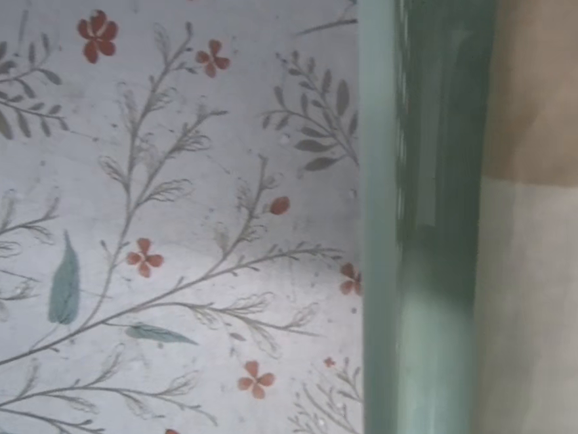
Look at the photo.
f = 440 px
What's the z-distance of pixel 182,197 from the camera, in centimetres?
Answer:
18.2cm
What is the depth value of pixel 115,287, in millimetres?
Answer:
191mm
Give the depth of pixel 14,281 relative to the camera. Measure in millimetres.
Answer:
203mm
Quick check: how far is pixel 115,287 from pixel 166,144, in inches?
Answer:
2.3in
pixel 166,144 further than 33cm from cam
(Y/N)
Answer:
N
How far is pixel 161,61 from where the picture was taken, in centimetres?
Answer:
18.3cm
